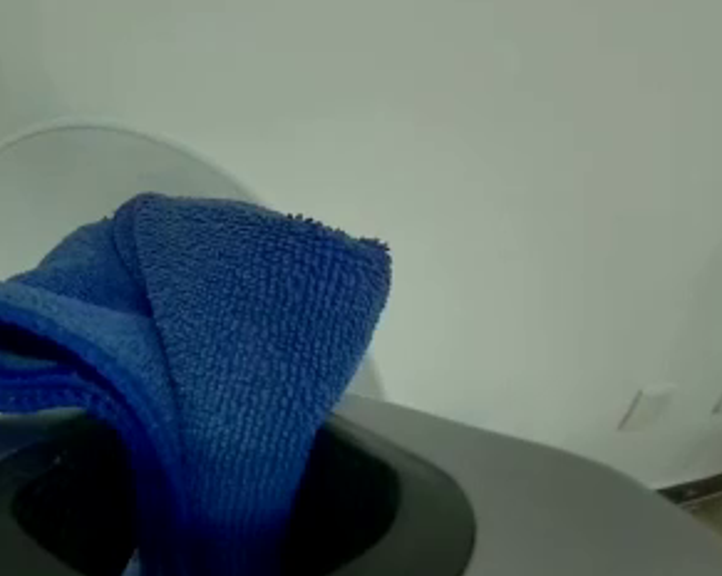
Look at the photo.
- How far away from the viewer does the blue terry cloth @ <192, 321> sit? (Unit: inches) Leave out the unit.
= 2.7
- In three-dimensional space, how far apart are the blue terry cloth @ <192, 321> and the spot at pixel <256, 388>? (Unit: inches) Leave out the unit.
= 0.7
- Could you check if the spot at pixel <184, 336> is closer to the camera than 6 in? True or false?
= true
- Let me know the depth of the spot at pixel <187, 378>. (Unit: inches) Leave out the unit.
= 2.6
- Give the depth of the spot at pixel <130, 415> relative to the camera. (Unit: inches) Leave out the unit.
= 2.4
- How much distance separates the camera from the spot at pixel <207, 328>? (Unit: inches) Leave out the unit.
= 2.7
